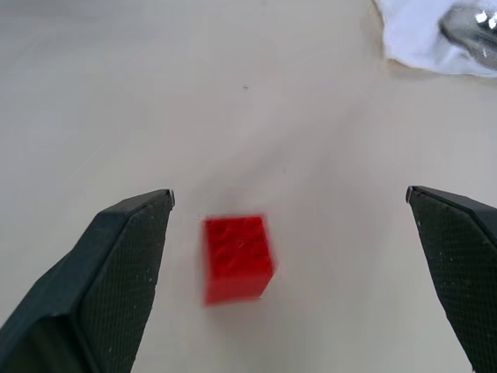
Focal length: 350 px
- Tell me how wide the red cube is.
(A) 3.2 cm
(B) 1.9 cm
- A
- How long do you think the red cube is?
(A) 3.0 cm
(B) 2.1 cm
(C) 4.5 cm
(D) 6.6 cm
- C
